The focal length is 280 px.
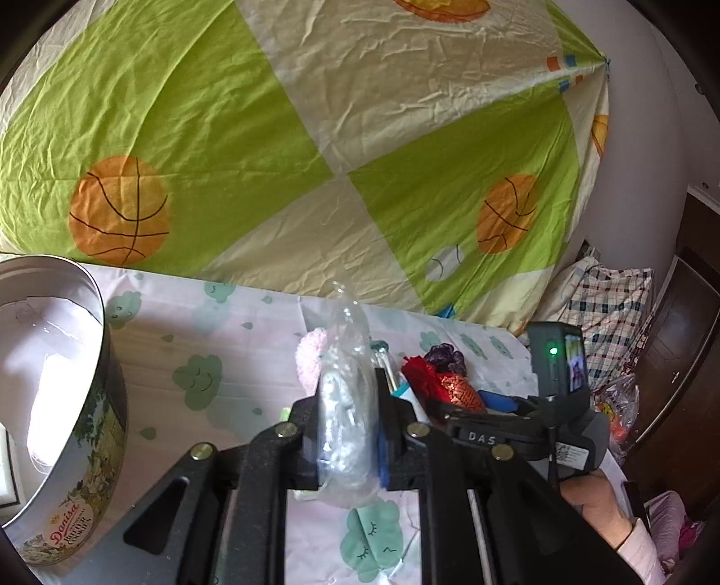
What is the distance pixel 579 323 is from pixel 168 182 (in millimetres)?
867

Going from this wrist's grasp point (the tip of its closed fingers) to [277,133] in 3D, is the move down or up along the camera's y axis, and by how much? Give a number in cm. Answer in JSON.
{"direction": "up", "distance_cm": 20.8}

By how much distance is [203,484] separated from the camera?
53 millimetres

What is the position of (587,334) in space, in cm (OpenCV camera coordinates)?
(62.8, 7.1, 53.1)

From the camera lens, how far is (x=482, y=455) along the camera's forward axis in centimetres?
7.0

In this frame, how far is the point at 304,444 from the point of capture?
75mm

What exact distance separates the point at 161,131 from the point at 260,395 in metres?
0.27

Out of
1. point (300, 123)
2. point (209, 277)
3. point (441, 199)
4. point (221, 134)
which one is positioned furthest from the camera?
point (441, 199)

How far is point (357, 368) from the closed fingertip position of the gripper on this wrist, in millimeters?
46

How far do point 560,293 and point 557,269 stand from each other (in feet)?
0.23

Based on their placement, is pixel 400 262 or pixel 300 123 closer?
pixel 300 123

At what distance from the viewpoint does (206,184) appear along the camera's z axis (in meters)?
0.24

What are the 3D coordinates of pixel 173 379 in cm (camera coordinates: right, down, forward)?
(-15.0, 6.0, 19.0)

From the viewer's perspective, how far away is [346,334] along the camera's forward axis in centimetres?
9.6

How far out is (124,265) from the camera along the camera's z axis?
26.2 cm

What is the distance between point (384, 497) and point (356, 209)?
0.31 meters

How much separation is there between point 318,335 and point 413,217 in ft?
0.77

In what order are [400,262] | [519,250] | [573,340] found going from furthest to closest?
[519,250], [400,262], [573,340]

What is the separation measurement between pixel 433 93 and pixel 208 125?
0.25m

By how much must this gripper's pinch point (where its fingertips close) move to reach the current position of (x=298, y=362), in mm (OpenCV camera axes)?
(-45, 11, 93)

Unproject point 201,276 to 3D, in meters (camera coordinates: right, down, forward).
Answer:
(-0.195, -0.040, 0.318)

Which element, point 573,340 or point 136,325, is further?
point 136,325

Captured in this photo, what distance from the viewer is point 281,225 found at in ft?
1.02

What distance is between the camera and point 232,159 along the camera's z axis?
231 millimetres

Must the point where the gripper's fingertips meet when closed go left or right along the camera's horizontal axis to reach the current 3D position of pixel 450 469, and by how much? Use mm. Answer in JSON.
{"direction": "right", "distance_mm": 27}

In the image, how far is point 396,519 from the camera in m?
0.16
